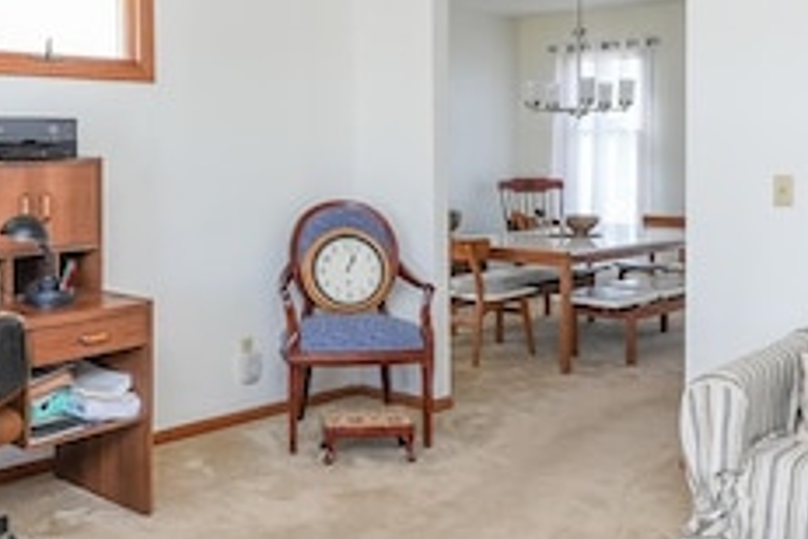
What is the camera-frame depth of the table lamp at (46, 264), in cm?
368.4
